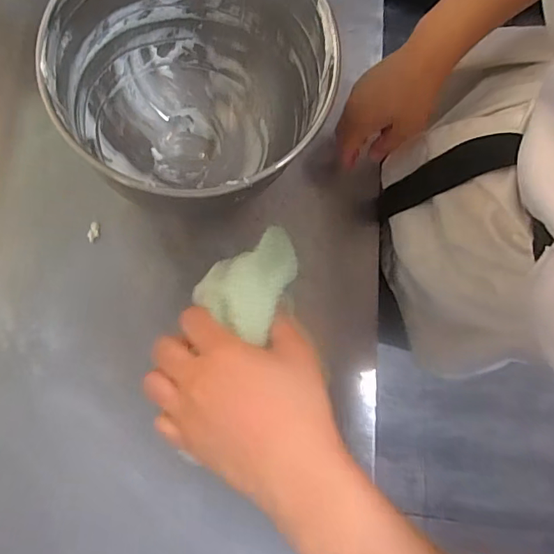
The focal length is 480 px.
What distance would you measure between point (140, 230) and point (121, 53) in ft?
0.635

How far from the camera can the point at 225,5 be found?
0.427 metres

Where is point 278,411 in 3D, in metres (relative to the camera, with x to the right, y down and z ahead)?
(-0.003, 0.071, 0.287)

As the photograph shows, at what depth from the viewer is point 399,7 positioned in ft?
4.296

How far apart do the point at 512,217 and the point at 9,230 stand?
0.479 meters

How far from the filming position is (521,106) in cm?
38.7

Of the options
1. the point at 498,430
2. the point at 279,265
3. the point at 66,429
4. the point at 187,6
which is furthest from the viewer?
the point at 498,430

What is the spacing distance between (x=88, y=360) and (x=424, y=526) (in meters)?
1.039

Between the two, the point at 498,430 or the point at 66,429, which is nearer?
the point at 66,429

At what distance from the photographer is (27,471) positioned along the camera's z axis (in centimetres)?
47.5

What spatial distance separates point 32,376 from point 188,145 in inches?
11.58

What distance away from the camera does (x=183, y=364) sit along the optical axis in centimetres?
31.1

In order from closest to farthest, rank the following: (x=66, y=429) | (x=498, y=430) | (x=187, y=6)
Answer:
(x=187, y=6), (x=66, y=429), (x=498, y=430)

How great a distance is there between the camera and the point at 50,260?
491mm

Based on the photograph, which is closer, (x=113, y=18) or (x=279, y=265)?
(x=279, y=265)

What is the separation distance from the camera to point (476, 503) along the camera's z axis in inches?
52.13

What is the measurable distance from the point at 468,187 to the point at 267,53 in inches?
8.79

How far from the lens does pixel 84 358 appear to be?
485mm

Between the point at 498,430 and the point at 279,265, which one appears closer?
the point at 279,265

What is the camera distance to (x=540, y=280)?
321 mm

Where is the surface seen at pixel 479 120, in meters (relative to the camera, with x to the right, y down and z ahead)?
(0.164, -0.134, 0.413)

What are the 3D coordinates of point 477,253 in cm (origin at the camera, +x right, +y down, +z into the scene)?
(15.9, -2.6, 42.9)

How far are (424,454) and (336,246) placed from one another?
0.931m
